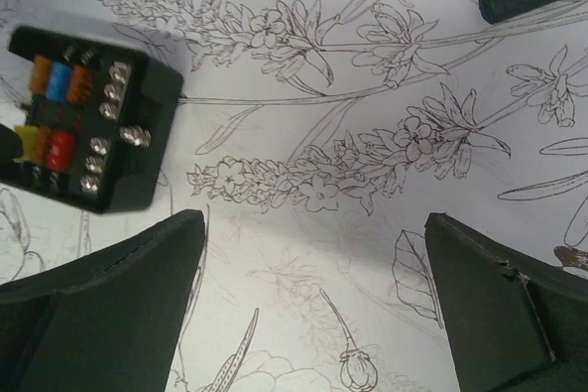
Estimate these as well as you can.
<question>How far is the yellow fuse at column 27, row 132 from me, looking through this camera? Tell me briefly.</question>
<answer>Estimated at 20.3 centimetres.</answer>
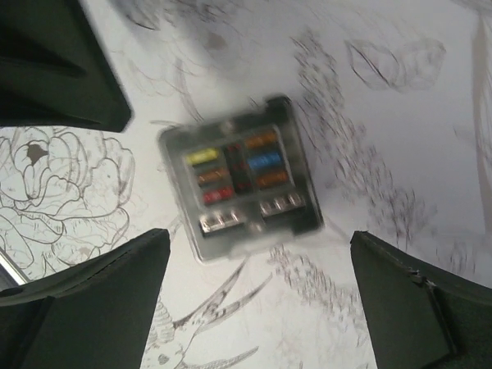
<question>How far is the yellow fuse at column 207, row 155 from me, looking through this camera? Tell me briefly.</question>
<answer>Estimated at 19.7 centimetres.</answer>
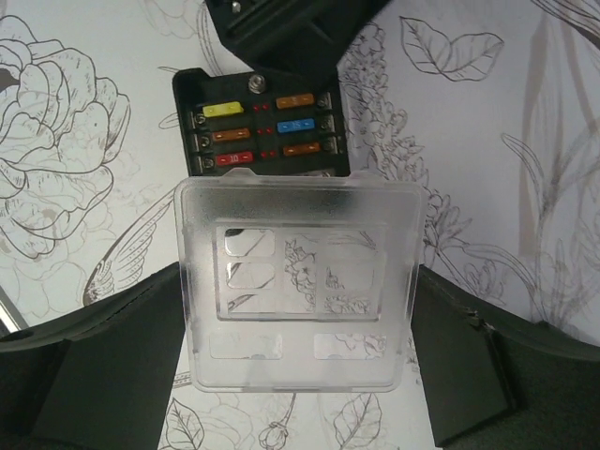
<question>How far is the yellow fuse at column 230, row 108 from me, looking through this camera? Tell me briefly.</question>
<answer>Estimated at 18.7 centimetres.</answer>
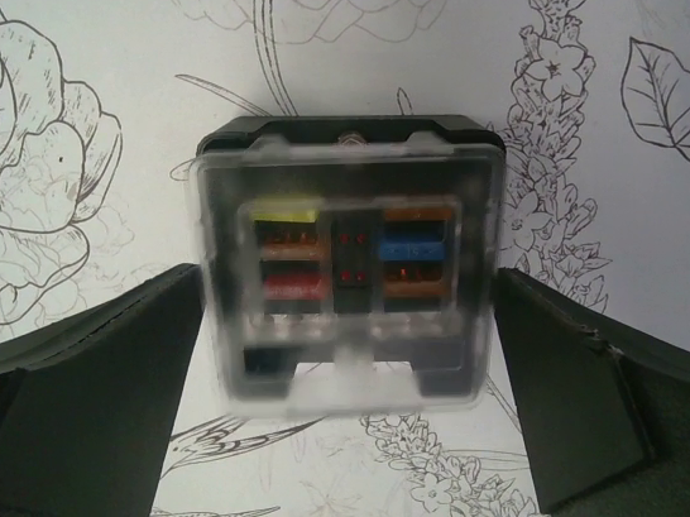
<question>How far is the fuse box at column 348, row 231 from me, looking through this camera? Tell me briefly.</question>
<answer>Estimated at 14.1 centimetres.</answer>
